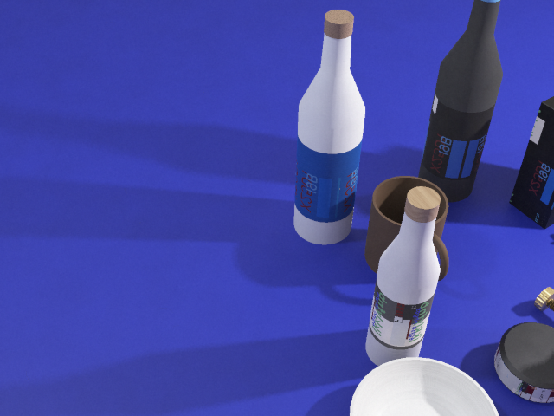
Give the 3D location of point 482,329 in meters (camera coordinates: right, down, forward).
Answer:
(0.236, 0.140, 0.841)

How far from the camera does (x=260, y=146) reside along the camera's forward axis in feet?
3.52

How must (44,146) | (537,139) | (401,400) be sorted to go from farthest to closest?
1. (44,146)
2. (537,139)
3. (401,400)

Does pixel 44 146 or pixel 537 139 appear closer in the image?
pixel 537 139

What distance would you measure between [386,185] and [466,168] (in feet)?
0.45

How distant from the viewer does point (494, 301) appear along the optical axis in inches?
34.30

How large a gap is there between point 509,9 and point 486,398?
881 millimetres

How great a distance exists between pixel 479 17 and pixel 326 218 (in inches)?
11.52

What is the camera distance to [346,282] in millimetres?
890

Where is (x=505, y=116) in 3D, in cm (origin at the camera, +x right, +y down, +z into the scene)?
(35.4, -14.2, 113.6)

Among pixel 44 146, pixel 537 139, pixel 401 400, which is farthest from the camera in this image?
pixel 44 146

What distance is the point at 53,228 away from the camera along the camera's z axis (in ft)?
3.11

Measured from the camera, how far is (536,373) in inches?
29.86

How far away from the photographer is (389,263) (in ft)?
2.32

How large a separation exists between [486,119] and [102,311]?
520mm

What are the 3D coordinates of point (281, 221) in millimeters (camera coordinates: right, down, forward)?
(6, 18, 963)

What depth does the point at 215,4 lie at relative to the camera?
4.515 feet

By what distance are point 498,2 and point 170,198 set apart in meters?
0.48

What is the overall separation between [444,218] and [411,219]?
190mm

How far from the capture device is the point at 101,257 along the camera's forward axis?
0.91m

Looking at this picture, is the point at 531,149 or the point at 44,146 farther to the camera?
the point at 44,146

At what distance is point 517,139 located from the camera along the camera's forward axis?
1094 mm
